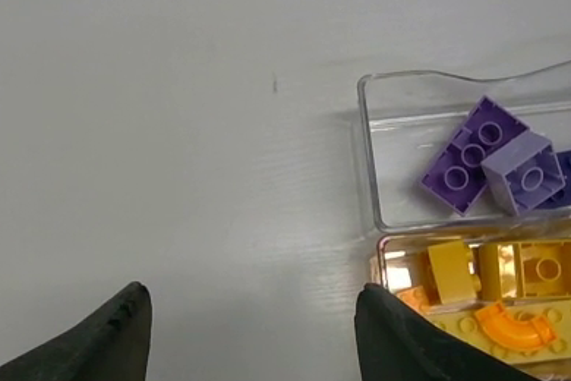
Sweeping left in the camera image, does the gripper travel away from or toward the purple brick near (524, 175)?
Away from.
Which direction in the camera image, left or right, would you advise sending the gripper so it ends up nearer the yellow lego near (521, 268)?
Right.
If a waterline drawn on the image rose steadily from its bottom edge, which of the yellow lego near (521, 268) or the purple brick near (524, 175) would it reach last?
The purple brick.
